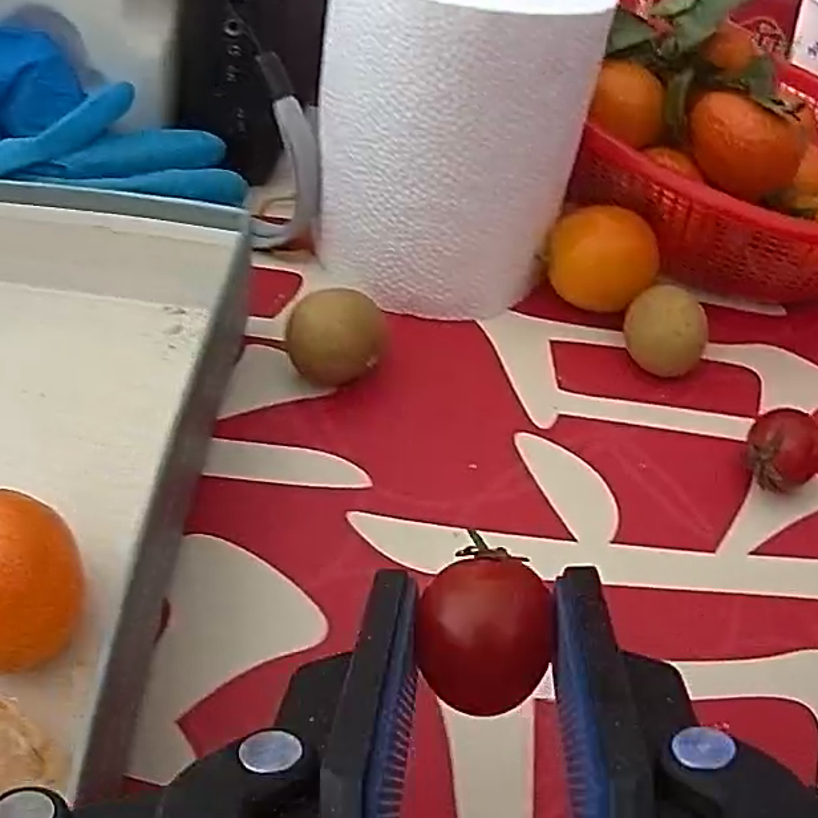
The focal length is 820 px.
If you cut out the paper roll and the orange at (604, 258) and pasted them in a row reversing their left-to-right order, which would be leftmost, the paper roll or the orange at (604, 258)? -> the orange
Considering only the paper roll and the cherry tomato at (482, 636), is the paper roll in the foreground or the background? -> the background
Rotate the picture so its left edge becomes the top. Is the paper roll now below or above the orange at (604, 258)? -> above
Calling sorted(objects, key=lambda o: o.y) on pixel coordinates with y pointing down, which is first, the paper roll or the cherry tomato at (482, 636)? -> the paper roll
